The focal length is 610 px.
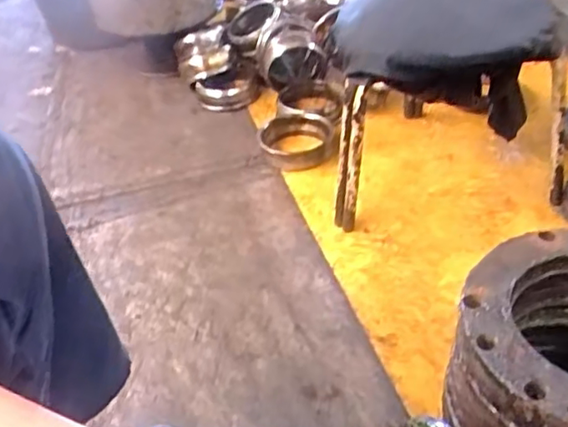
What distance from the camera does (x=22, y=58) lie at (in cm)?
152.8

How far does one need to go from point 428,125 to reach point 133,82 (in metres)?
0.651

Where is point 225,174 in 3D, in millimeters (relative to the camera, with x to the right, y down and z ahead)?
(-99, -67, 1056)

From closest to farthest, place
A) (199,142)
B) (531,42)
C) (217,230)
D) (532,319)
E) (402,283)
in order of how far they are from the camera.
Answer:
(532,319)
(531,42)
(402,283)
(217,230)
(199,142)

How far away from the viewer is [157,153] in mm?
1137

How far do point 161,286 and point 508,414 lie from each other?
571mm

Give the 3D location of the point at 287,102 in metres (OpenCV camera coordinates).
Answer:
(0.008, -0.217, 1.202)

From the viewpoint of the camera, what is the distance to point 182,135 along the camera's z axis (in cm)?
116.4

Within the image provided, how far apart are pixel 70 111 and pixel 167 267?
0.574 metres

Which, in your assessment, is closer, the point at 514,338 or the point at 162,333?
the point at 514,338

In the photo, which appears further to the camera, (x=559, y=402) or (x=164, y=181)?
(x=164, y=181)

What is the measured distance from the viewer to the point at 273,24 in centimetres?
121.8

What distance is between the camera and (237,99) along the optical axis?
120.6 centimetres

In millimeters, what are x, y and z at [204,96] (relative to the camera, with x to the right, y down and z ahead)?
(-157, -230, 1220)

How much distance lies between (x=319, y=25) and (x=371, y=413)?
84.3cm

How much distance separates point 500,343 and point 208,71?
90.8 centimetres

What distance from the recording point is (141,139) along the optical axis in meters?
1.195

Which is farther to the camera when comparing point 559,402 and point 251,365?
point 251,365

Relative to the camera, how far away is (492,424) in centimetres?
43.7

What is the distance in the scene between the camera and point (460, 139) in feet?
3.449

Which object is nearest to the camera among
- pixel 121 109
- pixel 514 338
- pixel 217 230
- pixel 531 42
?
pixel 514 338

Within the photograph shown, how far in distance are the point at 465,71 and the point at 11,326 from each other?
24.12 inches

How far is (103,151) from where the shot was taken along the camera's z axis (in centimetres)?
117.6
